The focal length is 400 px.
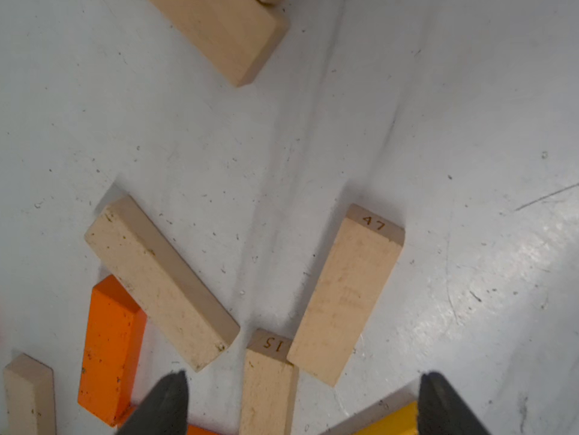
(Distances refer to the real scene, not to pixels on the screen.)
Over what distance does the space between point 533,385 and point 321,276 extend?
9.4cm

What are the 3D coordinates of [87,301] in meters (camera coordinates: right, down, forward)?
(-0.122, 0.046, 0.258)

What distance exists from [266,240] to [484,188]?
0.10 metres

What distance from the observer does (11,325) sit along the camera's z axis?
0.980 ft

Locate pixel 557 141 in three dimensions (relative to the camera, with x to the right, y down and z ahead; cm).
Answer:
(9.2, -2.5, 13.3)

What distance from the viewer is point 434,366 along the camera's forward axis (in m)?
0.18

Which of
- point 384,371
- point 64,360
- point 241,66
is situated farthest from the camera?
point 64,360

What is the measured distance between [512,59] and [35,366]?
332 millimetres

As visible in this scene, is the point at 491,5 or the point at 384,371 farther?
the point at 384,371

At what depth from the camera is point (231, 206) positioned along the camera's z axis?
7.60 inches

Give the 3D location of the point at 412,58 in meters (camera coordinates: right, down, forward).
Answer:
(0.045, -0.054, 0.140)

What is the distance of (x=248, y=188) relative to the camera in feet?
0.61

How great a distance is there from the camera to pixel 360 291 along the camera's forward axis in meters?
0.17

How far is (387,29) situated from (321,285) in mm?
98

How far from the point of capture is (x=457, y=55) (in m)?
0.13

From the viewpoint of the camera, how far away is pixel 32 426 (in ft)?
1.00

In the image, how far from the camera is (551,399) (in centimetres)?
16.8

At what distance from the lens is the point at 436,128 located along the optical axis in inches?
5.74

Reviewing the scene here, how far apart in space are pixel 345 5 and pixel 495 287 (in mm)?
116

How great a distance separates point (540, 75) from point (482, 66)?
1.8cm

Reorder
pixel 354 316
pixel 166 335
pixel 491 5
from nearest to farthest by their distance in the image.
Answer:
pixel 491 5, pixel 354 316, pixel 166 335

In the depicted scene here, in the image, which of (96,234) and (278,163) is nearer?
(278,163)

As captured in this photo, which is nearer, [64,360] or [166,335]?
[166,335]
